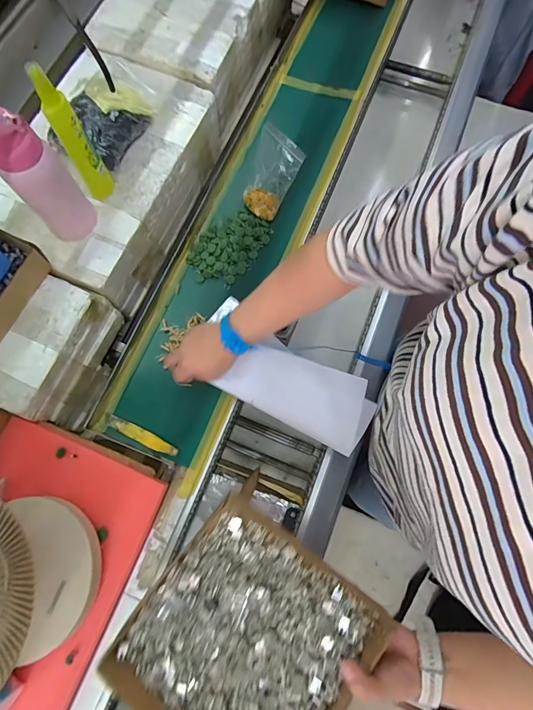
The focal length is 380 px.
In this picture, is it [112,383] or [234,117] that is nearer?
[112,383]

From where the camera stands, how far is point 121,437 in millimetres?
602

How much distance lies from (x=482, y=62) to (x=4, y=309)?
1.32 m

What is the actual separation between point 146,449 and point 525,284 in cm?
54.0

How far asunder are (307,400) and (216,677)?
12.69 inches

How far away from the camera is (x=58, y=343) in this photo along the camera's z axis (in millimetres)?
579

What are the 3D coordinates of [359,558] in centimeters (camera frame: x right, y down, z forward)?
(18.5, 40.7, 75.0)

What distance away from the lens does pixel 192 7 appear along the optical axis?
0.75 metres

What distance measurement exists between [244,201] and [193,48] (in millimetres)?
328

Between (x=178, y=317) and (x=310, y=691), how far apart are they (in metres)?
0.54

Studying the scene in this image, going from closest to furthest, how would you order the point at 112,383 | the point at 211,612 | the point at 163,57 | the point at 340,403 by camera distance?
the point at 211,612
the point at 340,403
the point at 112,383
the point at 163,57

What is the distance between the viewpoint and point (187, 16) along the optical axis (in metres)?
0.75

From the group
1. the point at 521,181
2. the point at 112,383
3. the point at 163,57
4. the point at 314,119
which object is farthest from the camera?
the point at 314,119

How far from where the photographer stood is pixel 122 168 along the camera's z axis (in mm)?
664

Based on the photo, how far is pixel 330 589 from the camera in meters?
0.40

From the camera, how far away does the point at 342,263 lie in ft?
1.26

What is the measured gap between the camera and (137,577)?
0.54 m

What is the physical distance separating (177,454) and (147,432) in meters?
0.06

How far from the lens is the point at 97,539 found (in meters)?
0.53

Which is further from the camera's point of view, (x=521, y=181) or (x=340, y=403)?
(x=340, y=403)

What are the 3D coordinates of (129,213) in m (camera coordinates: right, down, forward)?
(-0.236, -0.244, 0.648)

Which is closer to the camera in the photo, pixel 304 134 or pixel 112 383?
pixel 112 383

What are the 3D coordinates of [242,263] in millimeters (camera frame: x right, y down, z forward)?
(-44, -166, 677)
